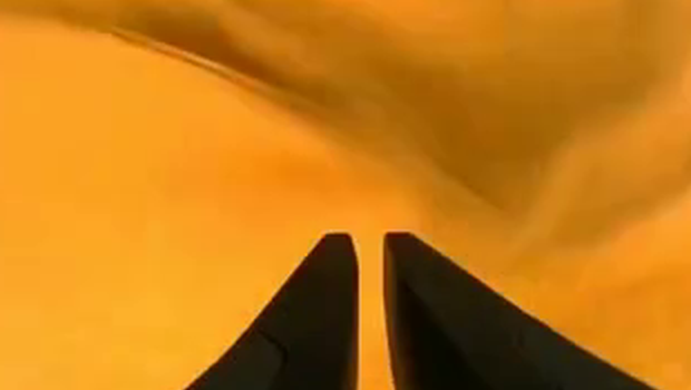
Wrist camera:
Along the camera's viewing axis, the spot at (5, 150) is fifteen centimetres out.
The estimated depth of the spot at (328, 284) from the camera is nine centimetres.
Checking the spot at (188, 219) against the spot at (105, 10), the farther from the camera turns out to be the spot at (188, 219).
The spot at (117, 103) is at a depth of fifteen centimetres.
Depth-wise, of the spot at (504, 177) and the spot at (449, 275), the nearer is the spot at (449, 275).
Measured point to point, the spot at (105, 10) and the spot at (5, 150) are four centimetres apart.
The direct distance between the spot at (328, 284) and the spot at (188, 219) works out to eight centimetres.
The estimated distance from the spot at (504, 177) to the spot at (117, 103) is nine centimetres.
